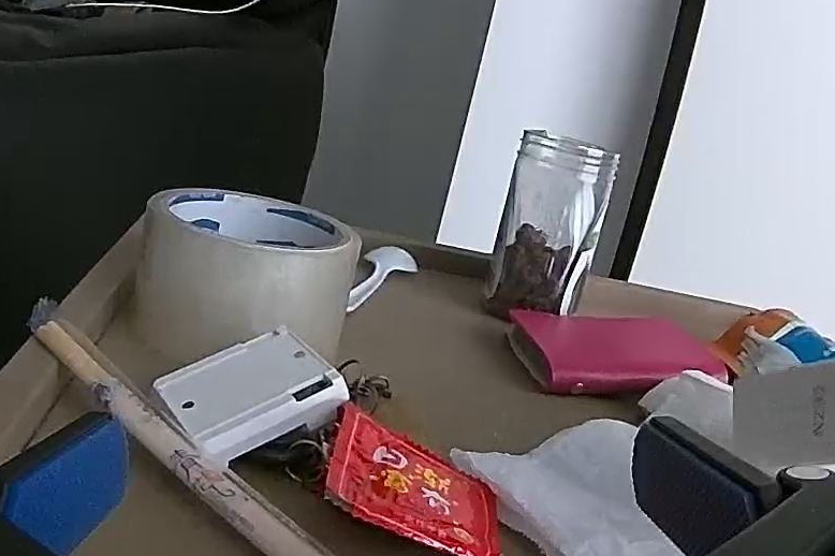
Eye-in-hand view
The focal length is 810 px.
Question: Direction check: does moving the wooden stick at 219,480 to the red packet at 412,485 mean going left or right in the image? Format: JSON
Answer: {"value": "right"}

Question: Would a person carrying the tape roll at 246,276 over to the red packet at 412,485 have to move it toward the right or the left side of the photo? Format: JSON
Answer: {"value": "right"}

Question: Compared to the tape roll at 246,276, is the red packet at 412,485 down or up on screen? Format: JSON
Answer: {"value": "down"}

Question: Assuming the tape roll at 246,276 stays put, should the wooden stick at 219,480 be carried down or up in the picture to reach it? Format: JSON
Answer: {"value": "up"}

